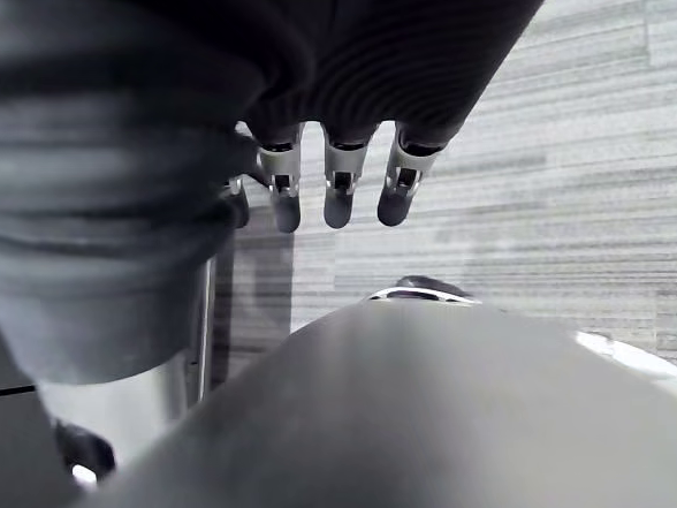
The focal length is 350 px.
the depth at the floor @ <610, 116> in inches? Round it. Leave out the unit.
20

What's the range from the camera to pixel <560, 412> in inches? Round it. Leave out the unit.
5

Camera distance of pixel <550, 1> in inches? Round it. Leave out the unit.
22

